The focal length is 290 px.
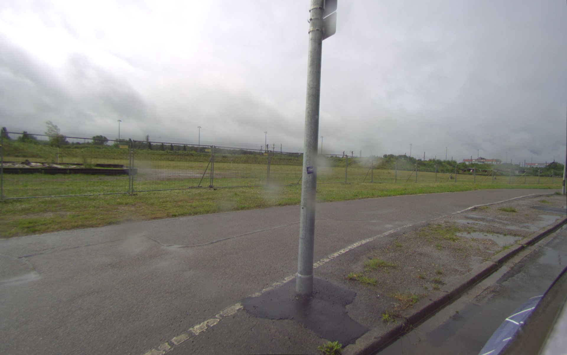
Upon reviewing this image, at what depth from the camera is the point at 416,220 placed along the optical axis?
8096 mm

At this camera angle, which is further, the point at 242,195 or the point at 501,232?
the point at 242,195

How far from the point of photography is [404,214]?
29.2ft

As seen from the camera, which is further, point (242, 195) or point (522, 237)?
point (242, 195)

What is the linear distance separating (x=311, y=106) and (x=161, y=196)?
8142 mm

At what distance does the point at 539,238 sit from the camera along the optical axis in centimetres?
688

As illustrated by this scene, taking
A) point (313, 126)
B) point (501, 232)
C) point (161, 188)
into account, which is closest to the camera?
point (313, 126)

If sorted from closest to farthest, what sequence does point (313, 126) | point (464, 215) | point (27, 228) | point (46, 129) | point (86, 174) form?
point (313, 126) → point (27, 228) → point (464, 215) → point (86, 174) → point (46, 129)

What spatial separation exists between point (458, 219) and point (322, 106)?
7.99m

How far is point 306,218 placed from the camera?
731 centimetres

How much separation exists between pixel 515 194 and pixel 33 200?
2394cm

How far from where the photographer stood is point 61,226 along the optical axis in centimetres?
543

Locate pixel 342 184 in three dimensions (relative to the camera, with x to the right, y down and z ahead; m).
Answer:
(4.11, 0.67, 19.12)

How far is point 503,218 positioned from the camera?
30.9ft

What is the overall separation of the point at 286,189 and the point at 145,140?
6.41 m

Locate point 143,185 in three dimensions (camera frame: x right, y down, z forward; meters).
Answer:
(-6.80, 0.54, 14.65)

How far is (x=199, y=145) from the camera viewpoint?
1264 centimetres

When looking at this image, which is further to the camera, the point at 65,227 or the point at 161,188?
the point at 161,188

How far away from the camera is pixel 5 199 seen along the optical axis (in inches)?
317

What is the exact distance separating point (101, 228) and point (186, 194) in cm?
529

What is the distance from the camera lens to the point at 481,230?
7.47m

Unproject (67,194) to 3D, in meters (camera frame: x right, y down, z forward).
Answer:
(-7.21, 0.67, 9.97)

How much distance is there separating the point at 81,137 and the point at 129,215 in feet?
15.5
